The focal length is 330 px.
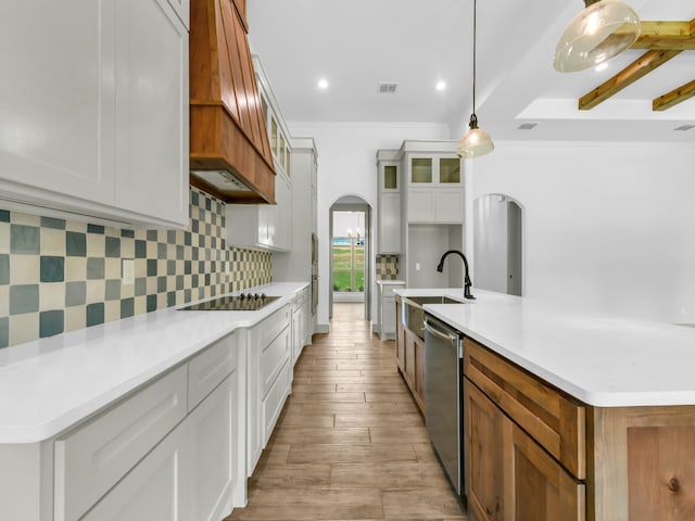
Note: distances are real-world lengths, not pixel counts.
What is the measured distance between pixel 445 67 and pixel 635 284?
4708 mm

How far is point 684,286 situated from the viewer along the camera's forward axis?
5359 mm

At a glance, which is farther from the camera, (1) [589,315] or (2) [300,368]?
(2) [300,368]

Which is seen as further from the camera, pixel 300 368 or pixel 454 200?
pixel 454 200

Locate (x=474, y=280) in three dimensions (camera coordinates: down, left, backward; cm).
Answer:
(36, -228, -592)

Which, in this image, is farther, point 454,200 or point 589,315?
point 454,200

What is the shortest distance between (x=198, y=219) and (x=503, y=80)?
135 inches

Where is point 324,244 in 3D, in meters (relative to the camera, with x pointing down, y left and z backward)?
(-0.27, 0.39, -5.53)

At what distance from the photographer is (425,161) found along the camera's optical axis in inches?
195

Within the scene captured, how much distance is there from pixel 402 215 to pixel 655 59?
318cm

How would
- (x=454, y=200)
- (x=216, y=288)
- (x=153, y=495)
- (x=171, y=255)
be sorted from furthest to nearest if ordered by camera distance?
(x=454, y=200) > (x=216, y=288) > (x=171, y=255) > (x=153, y=495)

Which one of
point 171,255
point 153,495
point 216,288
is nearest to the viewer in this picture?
point 153,495

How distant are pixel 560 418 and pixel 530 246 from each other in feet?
17.0

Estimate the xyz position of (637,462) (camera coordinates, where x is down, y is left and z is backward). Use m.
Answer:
(0.46, -0.66, -0.75)

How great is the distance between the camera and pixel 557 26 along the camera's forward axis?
272 cm

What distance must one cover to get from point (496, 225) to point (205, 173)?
6.08 m

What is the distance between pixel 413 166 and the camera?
4965mm

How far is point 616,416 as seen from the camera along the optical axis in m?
0.73

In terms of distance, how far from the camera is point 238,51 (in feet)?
6.50

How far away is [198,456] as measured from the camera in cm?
118

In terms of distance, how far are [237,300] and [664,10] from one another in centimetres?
422

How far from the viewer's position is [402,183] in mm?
5203

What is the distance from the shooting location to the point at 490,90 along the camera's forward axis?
12.9ft
